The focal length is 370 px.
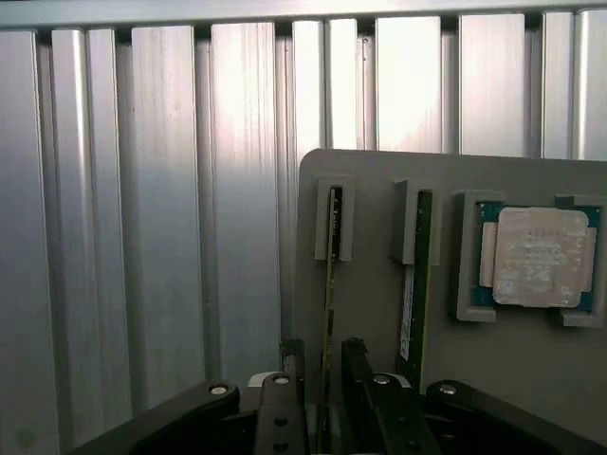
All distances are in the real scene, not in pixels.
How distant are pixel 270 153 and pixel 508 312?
135 mm

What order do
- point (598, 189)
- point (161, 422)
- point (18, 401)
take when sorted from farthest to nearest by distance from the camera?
point (18, 401) → point (598, 189) → point (161, 422)

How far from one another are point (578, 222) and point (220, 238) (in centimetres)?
16.0

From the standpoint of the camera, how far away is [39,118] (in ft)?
0.608

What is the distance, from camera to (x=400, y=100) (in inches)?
7.02

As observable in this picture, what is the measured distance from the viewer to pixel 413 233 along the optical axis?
15.3 centimetres

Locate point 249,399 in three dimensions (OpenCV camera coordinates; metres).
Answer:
(-0.014, 0.045, 0.101)

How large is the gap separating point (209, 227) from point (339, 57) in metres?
0.104

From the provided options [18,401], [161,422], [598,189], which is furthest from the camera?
[18,401]

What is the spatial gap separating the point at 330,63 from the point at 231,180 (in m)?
0.074

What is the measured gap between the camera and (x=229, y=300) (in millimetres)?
186

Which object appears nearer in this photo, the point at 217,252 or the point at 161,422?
the point at 161,422

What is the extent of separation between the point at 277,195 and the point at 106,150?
0.088 metres

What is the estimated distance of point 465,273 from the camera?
16.3cm

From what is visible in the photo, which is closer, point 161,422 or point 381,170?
point 161,422

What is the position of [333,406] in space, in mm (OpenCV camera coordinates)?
(14, 79, 168)

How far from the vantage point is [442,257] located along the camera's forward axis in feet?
0.564

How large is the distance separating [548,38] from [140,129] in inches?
7.92

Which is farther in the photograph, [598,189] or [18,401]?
[18,401]

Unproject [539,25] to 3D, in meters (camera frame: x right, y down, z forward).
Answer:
(0.114, -0.100, 0.178)

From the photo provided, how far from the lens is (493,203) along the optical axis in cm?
16.1

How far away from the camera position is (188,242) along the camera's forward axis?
0.185m

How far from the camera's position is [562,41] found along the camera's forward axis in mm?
175
